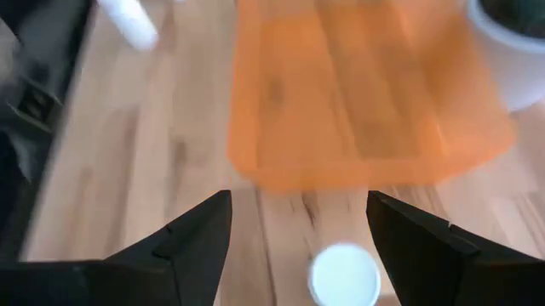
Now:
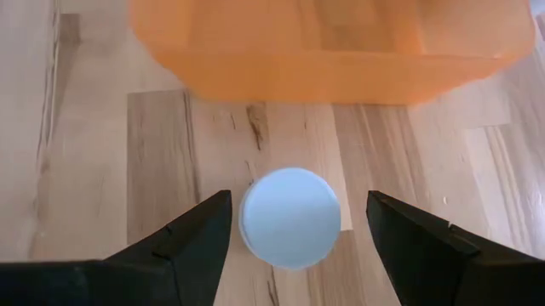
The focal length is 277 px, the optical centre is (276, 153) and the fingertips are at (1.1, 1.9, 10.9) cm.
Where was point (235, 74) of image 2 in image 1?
[292, 176]
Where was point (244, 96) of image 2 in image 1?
[299, 187]
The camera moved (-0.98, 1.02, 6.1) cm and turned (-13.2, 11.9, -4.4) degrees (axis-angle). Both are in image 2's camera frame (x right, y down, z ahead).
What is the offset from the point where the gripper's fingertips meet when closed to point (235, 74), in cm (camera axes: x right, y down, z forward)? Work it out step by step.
Match in image 1: (292, 176)
Lens distortion: small
Corrected for the turn = (292, 176) rotated by (13.2, -11.9, 4.4) degrees = (234, 110)
Shift in y = 110 - 74 = 36 px
Pixels from centre = 110 - 153 = -43 px
Depth = (focal length · move down - pixels from centre · move ahead) / shift = (277 · 1.02 - (-43) · 6.1) / 36 = (282.54 - (-262.3)) / 36 = 544.84 / 36 = 15.1 cm
Right of the camera = (x - centre x) · depth / focal length = (235 - 276) · 15.1 / 277 = -2.2 cm
Down from the camera = (y - centre y) · depth / focal length = (74 - 153) · 15.1 / 277 = -4.3 cm
From the fingertips = (right, down, depth) - fingertips = (-2.2, -4.3, 15.1) - (1.1, 1.9, 10.9) = (-3.3, -6.2, 4.2) cm
If I closed now, would that point be between the fingertips? no
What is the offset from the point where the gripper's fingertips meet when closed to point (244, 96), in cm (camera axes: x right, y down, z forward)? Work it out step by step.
Match in image 1: (299, 187)
Lens distortion: small
Corrected for the turn = (299, 187) rotated by (13.2, -11.9, 4.4) degrees = (241, 122)
Shift in y = 122 - 96 = 26 px
Pixels from centre = 122 - 153 = -31 px
Depth = (focal length · move down - pixels from centre · move ahead) / shift = (277 · 1.02 - (-31) · 6.1) / 26 = (282.54 - (-189.1)) / 26 = 471.64 / 26 = 18.1 cm
Right of the camera = (x - centre x) · depth / focal length = (244 - 276) · 18.1 / 277 = -2.1 cm
Down from the camera = (y - centre y) · depth / focal length = (96 - 153) · 18.1 / 277 = -3.7 cm
From the fingertips = (right, down, depth) - fingertips = (-2.1, -3.7, 18.1) - (1.1, 1.9, 10.9) = (-3.2, -5.6, 7.2) cm
If I closed now, would that point be between the fingertips? no
